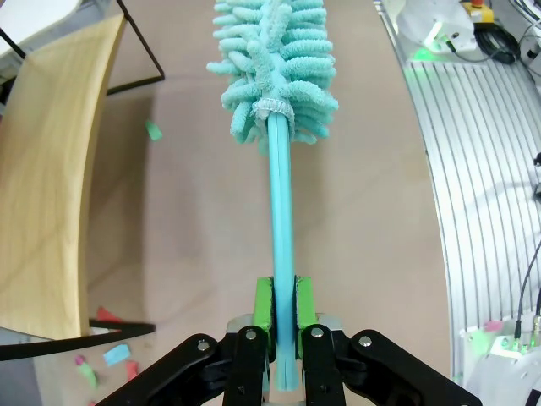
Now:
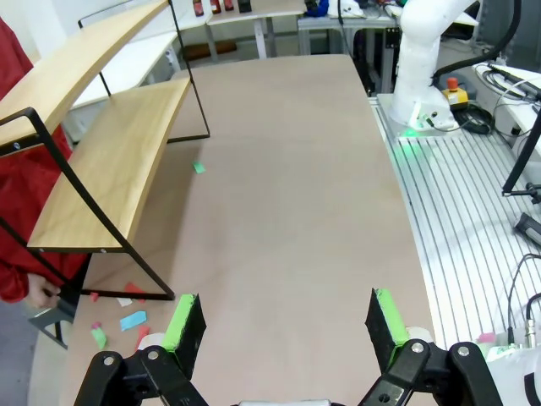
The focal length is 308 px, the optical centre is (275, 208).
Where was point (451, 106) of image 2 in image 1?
[474, 25]
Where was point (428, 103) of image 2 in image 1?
[451, 23]
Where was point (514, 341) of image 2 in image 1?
[520, 335]
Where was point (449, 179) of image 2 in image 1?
[470, 122]
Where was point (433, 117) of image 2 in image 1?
[453, 38]
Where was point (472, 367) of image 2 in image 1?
on the gripper
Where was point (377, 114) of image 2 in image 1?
[384, 25]
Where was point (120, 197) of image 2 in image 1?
[53, 261]
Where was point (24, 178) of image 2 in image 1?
out of view
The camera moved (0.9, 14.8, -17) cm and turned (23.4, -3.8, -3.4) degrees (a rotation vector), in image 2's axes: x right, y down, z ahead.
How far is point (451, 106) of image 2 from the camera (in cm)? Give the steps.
Same point in image 1: (474, 25)
Lens distortion: too large to triangulate
Depth ≈ 86.6 cm
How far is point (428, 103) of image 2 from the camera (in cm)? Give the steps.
Same point in image 1: (451, 23)
Lens distortion: too large to triangulate
Depth ≈ 79.0 cm
